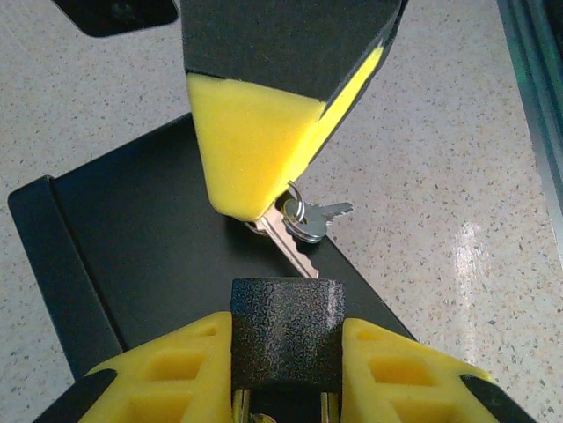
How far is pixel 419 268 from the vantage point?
0.286 meters

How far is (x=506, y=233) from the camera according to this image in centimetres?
29.7

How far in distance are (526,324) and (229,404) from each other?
28.3 cm

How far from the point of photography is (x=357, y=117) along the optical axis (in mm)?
362

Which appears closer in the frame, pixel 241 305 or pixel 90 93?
pixel 241 305

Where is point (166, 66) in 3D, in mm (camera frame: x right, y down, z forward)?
(-138, -174, 410)

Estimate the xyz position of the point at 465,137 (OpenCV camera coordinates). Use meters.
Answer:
(0.188, -0.075, 0.346)

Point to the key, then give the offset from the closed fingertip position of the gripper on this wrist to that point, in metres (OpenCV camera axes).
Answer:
(289, 249), offset (0.001, -0.023, 0.011)

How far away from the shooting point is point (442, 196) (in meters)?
0.316

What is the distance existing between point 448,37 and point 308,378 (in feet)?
1.516

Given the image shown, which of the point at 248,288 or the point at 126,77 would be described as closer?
the point at 248,288

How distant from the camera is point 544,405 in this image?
0.238m

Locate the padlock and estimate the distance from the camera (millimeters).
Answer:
(286, 338), 85 millimeters

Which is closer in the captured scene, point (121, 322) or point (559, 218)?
point (121, 322)

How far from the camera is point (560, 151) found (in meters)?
0.334

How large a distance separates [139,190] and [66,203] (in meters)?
0.025

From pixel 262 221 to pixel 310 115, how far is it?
0.113 feet

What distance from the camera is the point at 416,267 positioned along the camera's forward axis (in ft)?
0.940

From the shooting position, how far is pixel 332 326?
0.085m
